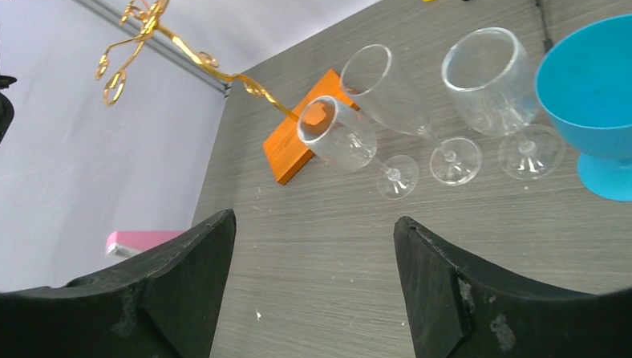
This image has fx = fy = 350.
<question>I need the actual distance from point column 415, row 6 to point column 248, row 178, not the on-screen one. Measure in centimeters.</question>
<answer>Roughly 46.8 centimetres</answer>
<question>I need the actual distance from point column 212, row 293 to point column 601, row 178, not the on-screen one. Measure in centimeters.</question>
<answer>Roughly 38.5 centimetres</answer>
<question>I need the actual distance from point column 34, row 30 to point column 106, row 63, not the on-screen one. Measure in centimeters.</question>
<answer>Roughly 38.6 centimetres</answer>
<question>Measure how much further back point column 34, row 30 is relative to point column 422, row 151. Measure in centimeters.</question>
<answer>Roughly 24.2 centimetres</answer>
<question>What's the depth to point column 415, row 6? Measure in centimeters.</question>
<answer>Roughly 60.1 centimetres</answer>
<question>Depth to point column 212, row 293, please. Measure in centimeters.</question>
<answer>Roughly 12.2 centimetres</answer>
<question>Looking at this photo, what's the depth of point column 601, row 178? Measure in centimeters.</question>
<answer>Roughly 33.5 centimetres</answer>
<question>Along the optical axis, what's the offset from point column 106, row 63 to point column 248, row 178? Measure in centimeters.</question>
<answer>Roughly 25.3 centimetres</answer>
